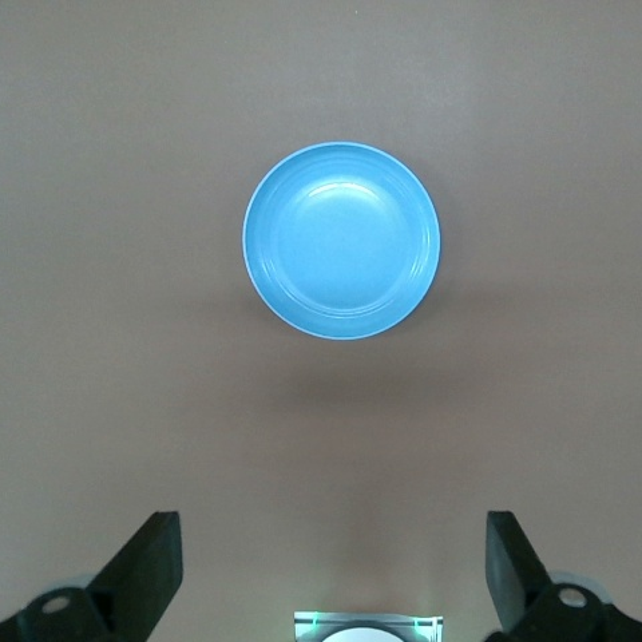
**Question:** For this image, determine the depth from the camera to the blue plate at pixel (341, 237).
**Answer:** around 54 cm

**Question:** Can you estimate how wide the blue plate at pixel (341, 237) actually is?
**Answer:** around 20 cm

